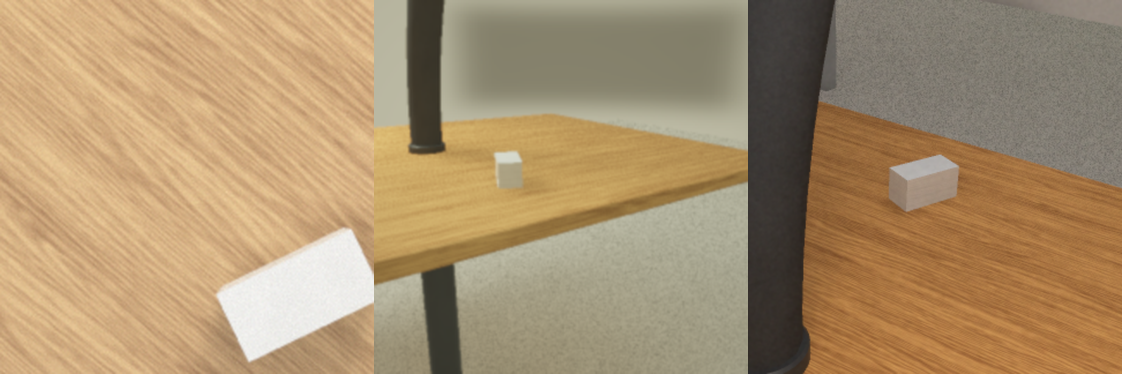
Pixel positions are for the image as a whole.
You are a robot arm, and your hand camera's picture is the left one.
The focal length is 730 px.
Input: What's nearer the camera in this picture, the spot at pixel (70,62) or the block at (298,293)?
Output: the block at (298,293)
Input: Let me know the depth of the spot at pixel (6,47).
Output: 48.0 cm
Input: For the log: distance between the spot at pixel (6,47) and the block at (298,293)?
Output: 24.2 cm
